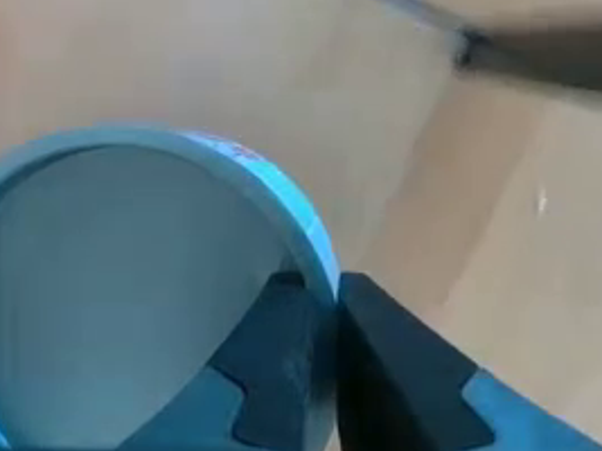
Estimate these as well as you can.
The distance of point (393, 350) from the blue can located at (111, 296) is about 0.055 metres.
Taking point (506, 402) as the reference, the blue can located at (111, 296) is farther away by 0.047 metres.
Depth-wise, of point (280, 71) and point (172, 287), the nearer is point (172, 287).
